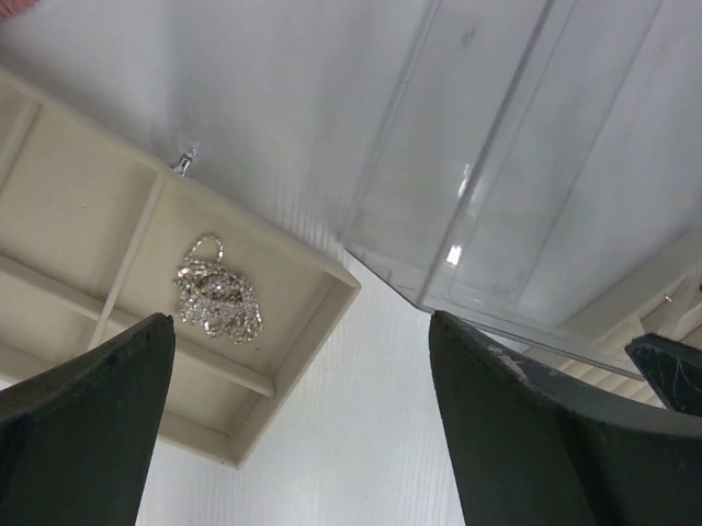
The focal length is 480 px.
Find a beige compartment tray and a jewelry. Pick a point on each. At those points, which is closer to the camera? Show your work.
Beige compartment tray: at (19, 227), depth: about 23.6 cm
Jewelry: at (218, 306), depth: about 27.0 cm
Depths: 23.6 < 27.0
Answer: beige compartment tray
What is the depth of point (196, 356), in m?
0.268
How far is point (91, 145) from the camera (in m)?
0.234
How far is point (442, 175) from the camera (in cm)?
28.5
